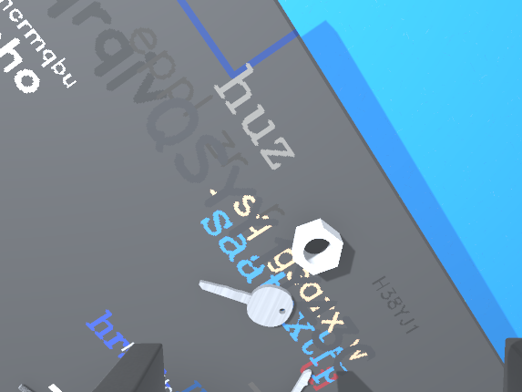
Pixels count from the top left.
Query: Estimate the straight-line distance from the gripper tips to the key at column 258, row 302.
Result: roughly 13.5 cm
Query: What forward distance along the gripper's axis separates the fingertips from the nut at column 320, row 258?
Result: Approx. 12.2 cm.
